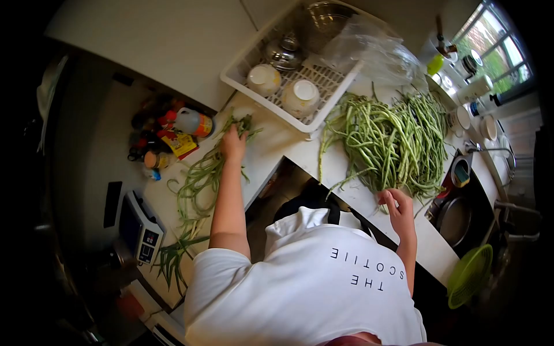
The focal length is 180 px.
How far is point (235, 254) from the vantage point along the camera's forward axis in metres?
0.287

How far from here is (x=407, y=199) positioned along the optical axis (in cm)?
31.0

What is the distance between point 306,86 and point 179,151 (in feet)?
1.860

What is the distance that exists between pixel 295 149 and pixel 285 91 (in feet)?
0.643

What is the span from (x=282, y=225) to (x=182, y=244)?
539 millimetres

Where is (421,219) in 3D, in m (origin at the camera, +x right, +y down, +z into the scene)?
(0.521, 0.180, 0.464)

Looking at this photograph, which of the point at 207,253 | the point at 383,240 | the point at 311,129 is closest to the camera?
the point at 207,253

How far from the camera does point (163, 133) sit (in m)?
0.589

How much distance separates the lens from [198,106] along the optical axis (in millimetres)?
566

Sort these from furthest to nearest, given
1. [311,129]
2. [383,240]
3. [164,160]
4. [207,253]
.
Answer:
[164,160], [383,240], [311,129], [207,253]

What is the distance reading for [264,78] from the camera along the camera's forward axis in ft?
1.596

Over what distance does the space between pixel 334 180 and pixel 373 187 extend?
13.3 cm

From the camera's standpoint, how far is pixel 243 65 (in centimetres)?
53.1

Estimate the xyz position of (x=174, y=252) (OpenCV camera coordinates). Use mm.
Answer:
(-519, 419, 706)

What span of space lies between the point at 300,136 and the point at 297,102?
147mm

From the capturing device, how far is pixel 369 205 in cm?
51.5

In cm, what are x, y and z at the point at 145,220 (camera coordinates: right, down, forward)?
(-65.4, 25.1, 66.4)

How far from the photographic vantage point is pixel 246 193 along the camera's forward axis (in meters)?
0.611

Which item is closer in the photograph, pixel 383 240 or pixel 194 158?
pixel 383 240

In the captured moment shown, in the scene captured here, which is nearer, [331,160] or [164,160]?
[331,160]

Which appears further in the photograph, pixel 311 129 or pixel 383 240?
pixel 383 240

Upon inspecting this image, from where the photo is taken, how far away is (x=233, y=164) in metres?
0.485

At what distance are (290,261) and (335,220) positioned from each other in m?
0.220
